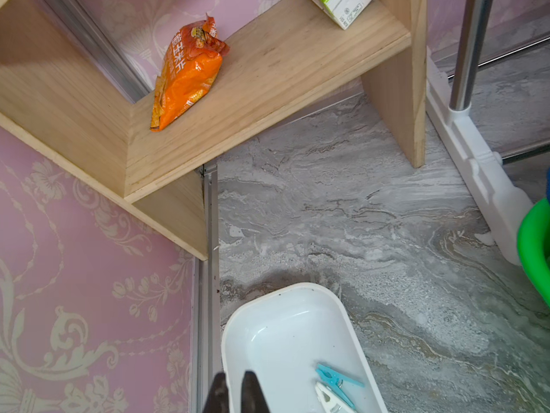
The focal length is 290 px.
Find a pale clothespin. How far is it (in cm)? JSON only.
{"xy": [332, 404], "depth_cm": 34.2}
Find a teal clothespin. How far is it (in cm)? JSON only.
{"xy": [332, 378], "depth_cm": 35.3}
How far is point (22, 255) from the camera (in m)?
0.304
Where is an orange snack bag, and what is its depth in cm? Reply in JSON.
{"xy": [194, 55], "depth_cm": 35.6}
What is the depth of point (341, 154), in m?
0.512
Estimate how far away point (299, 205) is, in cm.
50.2
